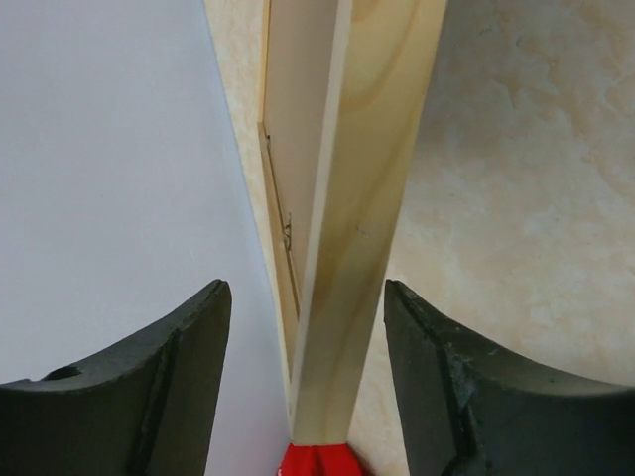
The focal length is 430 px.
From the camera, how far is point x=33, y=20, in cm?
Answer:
Around 51.3 cm.
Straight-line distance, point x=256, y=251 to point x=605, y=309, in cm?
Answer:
Best guess: 46.0 cm.
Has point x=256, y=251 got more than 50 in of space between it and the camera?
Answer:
no
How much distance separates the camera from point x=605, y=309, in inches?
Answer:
Maybe 10.6 in.
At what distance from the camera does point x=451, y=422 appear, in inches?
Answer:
It's roughly 3.3 in from the lens.
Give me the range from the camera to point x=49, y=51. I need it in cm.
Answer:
Maybe 51.9 cm.
